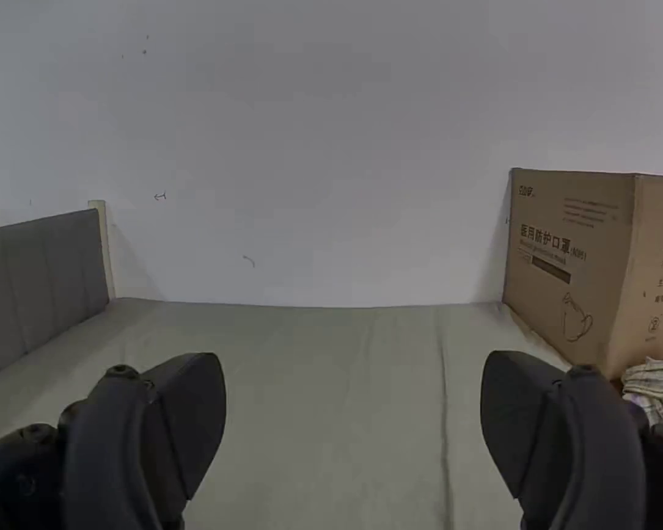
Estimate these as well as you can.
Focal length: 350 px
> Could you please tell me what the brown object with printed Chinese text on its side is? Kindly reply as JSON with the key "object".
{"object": "cardboard box"}
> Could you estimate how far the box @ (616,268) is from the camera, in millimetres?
approx. 593 mm
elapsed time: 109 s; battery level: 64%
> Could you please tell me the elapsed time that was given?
The elapsed time given is 109 s.
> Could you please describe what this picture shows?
Two dark gripper jaws are open over a bed with a pale grey-green cover and a grey headboard, with a cardboard box at the right and a plain, lightly marked wall behind.
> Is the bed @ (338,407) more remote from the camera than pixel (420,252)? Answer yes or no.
no
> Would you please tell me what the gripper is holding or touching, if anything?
The gripper is not holding anything; its jaws are open and empty.
